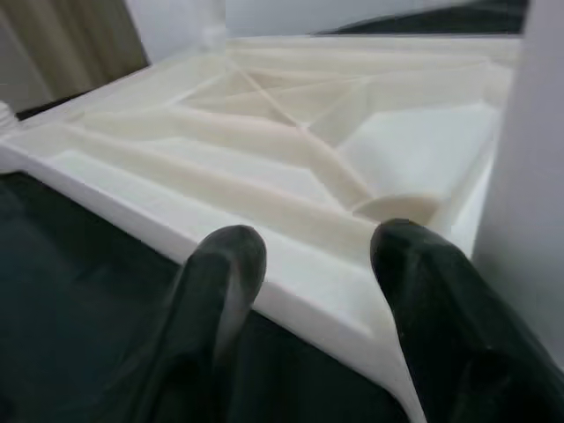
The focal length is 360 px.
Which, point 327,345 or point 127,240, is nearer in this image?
point 327,345

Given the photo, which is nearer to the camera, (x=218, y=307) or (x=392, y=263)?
(x=218, y=307)

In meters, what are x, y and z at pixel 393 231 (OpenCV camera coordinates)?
(0.025, 0.005, 0.087)

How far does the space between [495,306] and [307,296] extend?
75mm

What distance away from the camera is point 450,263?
0.069m

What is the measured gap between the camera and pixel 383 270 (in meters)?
0.090

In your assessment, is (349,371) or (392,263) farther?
(349,371)

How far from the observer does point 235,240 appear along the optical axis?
0.086m

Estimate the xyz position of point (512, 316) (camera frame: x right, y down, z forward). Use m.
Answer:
(0.036, 0.018, 0.060)

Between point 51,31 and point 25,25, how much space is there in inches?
2.19

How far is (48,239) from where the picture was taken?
23.6 centimetres

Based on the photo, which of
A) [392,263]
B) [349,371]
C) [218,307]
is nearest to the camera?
[218,307]

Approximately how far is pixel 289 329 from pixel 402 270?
0.242ft

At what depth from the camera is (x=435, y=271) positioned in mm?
69

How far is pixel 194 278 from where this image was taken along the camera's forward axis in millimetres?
67

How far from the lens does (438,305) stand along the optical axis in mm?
66

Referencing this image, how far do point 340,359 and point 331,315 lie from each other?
1.9 centimetres

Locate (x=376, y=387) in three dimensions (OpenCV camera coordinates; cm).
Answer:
(2.9, 5.9, 12.0)

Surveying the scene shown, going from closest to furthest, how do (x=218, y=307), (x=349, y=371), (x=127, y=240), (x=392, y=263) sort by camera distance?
(x=218, y=307)
(x=392, y=263)
(x=349, y=371)
(x=127, y=240)

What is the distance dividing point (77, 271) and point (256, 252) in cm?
16.4

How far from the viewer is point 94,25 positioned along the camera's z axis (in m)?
0.851

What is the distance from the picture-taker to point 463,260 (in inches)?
2.76
